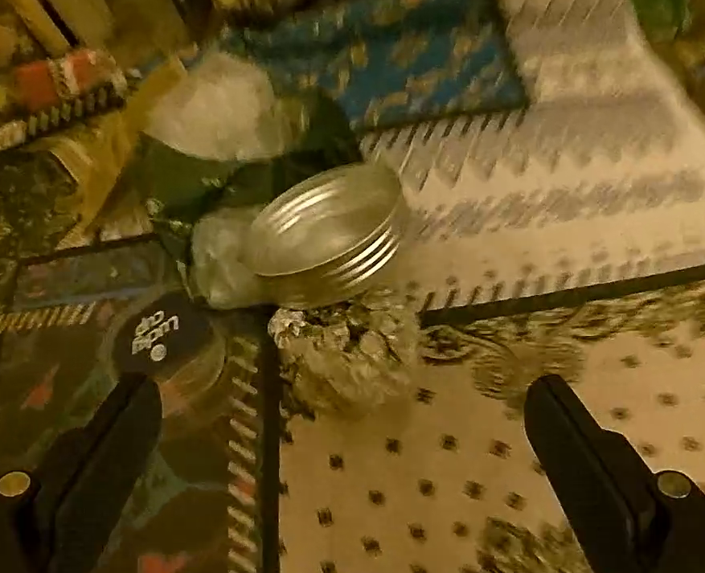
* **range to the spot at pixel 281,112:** 9 inches
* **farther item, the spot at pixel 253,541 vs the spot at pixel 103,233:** the spot at pixel 103,233
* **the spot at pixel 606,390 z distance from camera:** 7 inches
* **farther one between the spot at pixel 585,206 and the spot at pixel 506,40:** the spot at pixel 506,40
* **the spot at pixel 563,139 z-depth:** 9 inches
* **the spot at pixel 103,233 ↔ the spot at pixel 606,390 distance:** 11 inches
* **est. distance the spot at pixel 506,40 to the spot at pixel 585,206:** 5 inches
